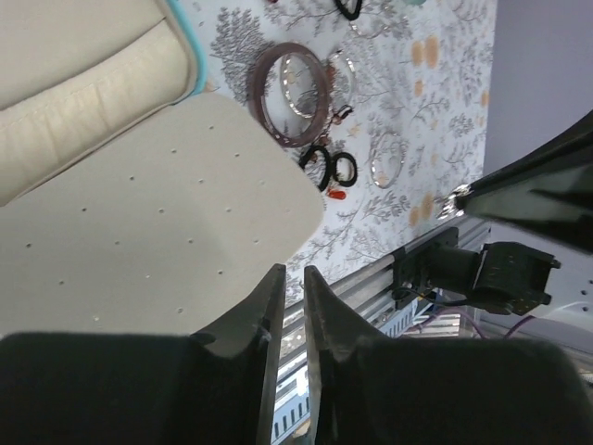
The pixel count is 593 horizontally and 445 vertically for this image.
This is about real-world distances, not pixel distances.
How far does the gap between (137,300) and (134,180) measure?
0.058 metres

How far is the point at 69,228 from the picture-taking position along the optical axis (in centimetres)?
15.5

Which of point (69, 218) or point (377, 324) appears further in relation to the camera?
point (377, 324)

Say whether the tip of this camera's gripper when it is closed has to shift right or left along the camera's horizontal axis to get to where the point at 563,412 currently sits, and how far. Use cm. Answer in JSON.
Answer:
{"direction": "right", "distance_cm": 2.7}

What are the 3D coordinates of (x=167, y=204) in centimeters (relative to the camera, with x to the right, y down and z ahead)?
(-6.4, -1.1, 17.5)

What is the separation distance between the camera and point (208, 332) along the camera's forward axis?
0.260ft

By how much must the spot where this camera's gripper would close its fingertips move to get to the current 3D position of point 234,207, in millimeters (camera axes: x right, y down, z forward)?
(-29, -29, 39)

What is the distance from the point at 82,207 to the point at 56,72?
65mm

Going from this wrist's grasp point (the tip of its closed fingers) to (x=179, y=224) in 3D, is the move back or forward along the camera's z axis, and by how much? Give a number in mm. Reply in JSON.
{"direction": "forward", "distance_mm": 25}

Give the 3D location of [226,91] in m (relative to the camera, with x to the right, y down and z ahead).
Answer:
(-0.050, -0.094, 0.248)

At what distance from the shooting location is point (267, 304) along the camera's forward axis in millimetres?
99

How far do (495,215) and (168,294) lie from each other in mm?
184

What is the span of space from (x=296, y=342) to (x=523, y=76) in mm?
636

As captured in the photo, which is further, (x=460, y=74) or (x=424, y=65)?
(x=460, y=74)

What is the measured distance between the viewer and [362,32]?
34.6 centimetres

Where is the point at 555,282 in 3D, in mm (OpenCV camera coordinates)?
(299, 63, 413)

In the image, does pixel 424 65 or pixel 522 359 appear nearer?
pixel 522 359

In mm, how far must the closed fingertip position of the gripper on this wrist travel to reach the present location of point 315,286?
37

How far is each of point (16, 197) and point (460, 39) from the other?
0.565 m

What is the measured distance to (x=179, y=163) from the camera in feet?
0.603

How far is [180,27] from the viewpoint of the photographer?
0.196 metres

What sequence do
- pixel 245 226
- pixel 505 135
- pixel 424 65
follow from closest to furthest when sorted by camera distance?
pixel 245 226 < pixel 424 65 < pixel 505 135

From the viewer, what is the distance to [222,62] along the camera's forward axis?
24.2cm

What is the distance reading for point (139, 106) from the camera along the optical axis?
0.192 meters

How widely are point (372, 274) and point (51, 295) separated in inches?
13.54

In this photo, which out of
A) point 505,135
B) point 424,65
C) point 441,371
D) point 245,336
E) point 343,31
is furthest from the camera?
point 505,135

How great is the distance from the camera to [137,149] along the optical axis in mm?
177
